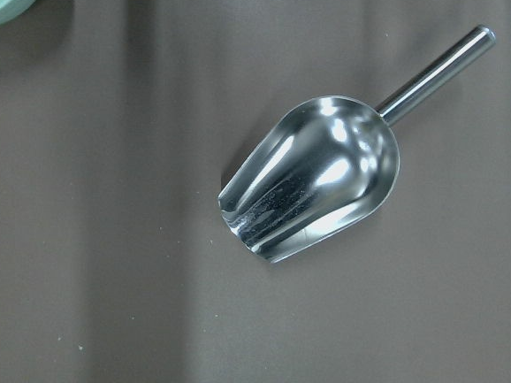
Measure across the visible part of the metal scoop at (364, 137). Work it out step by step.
True size ≈ 7.8 cm
Edges: (342, 95), (392, 188)
Size in the image = √((392 - 342)² + (188 - 95)²) = 106 px
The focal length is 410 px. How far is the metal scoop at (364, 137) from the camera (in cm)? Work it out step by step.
Distance = focal length · true size / size in the image = 410 · 7.8 / 106 = 30.2 cm
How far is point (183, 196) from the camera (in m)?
0.343
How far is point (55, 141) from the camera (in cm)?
34.0
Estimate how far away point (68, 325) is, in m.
0.346
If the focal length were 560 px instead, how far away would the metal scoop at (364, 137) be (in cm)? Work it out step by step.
Distance = focal length · true size / size in the image = 560 · 7.8 / 106 = 41.2 cm
